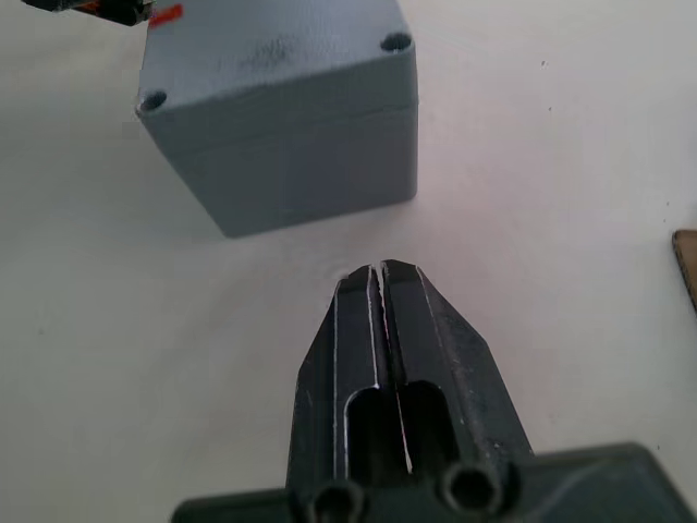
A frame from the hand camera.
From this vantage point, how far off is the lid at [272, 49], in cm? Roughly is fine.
It's about 10 cm away.
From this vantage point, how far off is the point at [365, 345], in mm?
69 mm from the camera.
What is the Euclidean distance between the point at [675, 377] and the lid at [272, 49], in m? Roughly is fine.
They're about 0.13 m apart.
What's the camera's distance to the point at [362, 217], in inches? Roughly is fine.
Its depth is about 5 in.
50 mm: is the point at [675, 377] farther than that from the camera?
Yes.
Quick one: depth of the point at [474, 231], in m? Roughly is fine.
I'd estimate 0.13 m.
